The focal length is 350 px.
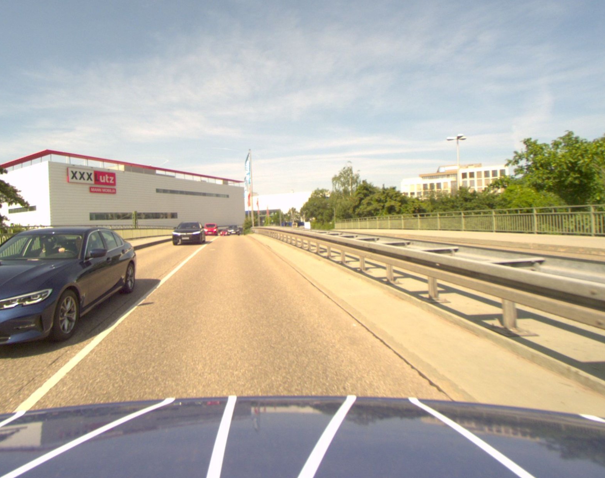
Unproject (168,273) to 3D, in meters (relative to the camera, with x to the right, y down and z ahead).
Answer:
(-4.17, 1.07, 10.25)

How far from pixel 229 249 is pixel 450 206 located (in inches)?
1222

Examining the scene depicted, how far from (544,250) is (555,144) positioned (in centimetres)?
1099

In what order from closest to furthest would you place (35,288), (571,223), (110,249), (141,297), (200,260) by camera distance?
(35,288)
(110,249)
(141,297)
(200,260)
(571,223)

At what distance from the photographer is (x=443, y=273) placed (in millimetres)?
5190

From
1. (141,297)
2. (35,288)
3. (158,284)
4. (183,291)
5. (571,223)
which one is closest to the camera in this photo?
(35,288)

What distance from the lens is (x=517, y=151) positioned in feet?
73.0

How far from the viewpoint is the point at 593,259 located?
39.5 feet

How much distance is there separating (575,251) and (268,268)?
9.59m

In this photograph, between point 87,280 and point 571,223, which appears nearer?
point 87,280

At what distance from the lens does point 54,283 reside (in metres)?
4.03

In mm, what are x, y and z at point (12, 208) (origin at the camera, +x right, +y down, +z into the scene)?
(-14147, -1446, 14640)

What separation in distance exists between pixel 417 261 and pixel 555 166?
18965 millimetres

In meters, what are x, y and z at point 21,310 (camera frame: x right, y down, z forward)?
(-3.17, 0.82, 3.46)

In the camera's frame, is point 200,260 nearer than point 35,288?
No

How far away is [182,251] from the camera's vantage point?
17312 millimetres

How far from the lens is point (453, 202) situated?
142 feet

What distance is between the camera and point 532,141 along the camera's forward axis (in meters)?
22.3

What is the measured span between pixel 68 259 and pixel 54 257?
531 millimetres

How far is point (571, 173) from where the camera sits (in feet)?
65.8

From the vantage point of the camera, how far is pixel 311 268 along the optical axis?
991cm

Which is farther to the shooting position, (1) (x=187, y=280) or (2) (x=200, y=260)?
(2) (x=200, y=260)

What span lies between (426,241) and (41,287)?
18737mm
